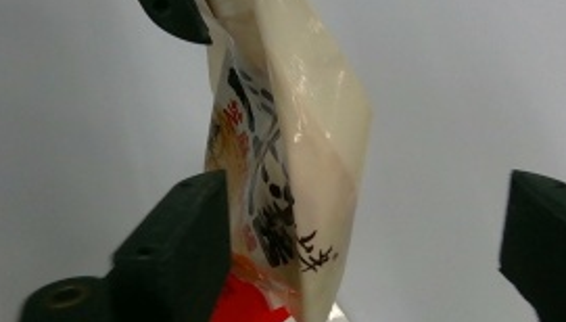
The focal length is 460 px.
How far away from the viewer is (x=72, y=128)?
0.271 metres

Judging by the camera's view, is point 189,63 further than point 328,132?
Yes

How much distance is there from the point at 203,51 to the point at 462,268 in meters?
0.211

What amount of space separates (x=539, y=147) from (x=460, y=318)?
13.4 centimetres

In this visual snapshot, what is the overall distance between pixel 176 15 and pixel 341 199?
46 mm

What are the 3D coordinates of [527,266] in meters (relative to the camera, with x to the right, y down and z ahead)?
(0.046, 0.020, 0.080)

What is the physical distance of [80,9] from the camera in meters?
0.301

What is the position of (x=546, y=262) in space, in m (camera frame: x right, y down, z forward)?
(0.046, 0.018, 0.074)

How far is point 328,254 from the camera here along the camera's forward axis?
0.086m

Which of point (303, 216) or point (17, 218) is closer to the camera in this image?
point (303, 216)

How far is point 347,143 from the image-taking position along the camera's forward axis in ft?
0.259

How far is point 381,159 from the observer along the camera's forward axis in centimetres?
28.2

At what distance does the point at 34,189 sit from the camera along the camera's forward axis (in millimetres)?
257

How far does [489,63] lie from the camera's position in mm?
319

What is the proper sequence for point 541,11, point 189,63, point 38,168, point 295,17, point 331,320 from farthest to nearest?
point 541,11 → point 189,63 → point 38,168 → point 331,320 → point 295,17

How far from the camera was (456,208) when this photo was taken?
0.276 m

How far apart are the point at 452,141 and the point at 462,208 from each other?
0.046 m

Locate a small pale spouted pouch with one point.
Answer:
[291,141]
